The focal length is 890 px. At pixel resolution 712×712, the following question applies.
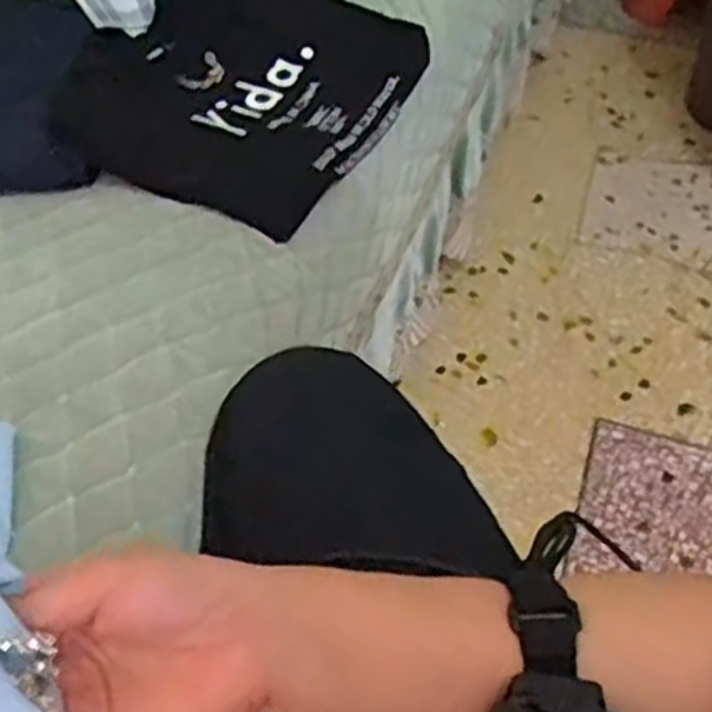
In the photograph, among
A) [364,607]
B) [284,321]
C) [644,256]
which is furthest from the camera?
[644,256]

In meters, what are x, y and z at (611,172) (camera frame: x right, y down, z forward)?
(0.413, -0.297, 1.434)

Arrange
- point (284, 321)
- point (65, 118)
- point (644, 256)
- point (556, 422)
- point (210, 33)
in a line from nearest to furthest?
point (284, 321) → point (65, 118) → point (210, 33) → point (556, 422) → point (644, 256)

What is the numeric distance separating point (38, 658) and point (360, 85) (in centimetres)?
62.1

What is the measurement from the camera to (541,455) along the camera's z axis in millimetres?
1113

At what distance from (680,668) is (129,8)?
753mm

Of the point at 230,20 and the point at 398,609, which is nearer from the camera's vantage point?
the point at 398,609

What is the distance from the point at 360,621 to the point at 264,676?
4.2cm

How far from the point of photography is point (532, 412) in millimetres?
1161

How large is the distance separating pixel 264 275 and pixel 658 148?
0.977m

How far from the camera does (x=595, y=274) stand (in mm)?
1301

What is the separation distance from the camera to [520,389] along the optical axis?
1186mm

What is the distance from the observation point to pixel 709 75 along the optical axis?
1404 mm

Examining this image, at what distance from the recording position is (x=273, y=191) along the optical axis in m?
0.733

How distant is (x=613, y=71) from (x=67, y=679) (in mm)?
1506

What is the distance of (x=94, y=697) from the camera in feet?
1.118

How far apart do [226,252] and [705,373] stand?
755mm

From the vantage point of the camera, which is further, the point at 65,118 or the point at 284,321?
the point at 65,118

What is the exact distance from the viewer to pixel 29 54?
2.617 feet

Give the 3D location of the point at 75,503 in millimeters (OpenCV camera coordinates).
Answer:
(-177, 93, 560)

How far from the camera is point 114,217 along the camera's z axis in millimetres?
716

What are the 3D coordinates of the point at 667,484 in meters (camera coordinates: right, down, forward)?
(0.380, 0.157, 1.079)

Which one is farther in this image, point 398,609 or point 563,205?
point 563,205
